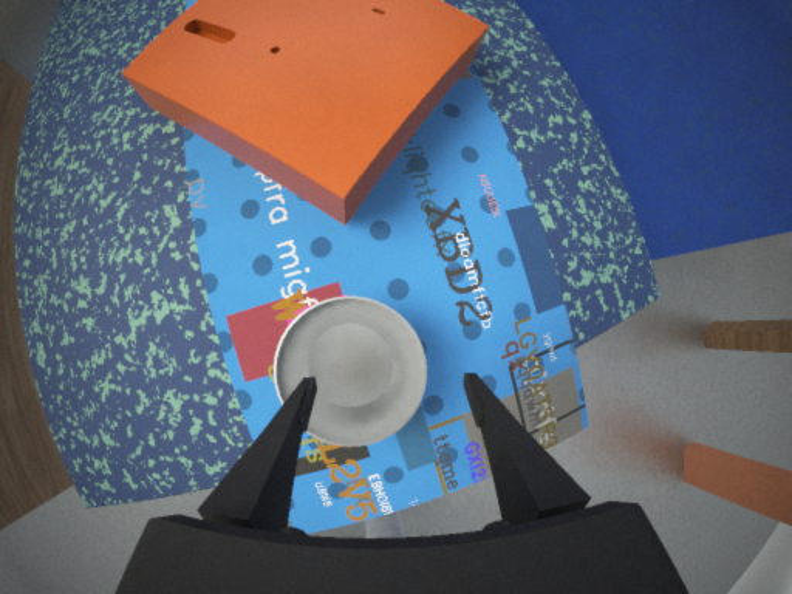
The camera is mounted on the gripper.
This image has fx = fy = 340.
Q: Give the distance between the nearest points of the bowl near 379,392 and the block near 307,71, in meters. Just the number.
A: 0.05
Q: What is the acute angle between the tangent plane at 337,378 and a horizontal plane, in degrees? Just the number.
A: 0
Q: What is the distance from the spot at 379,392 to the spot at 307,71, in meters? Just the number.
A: 0.20
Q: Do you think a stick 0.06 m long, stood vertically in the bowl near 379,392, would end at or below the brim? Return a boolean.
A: False
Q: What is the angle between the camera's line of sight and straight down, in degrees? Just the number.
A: 8
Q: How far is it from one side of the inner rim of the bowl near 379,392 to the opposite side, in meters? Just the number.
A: 0.08
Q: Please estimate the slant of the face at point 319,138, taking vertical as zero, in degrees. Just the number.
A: 90
